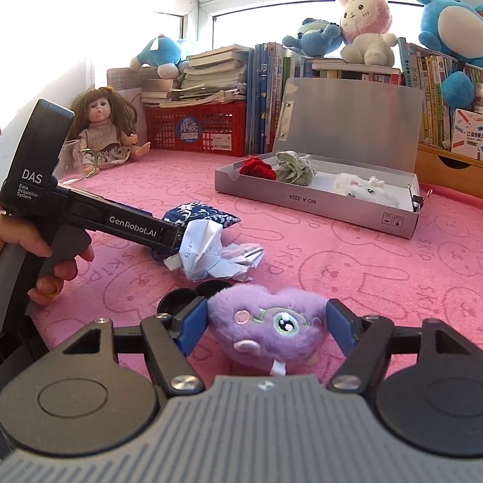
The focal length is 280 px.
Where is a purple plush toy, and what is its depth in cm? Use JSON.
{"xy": [270, 323], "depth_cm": 11.7}
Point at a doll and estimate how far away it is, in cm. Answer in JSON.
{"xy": [102, 130], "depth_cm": 58.2}
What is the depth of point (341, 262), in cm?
26.4
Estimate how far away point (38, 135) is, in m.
0.124
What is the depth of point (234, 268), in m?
0.215
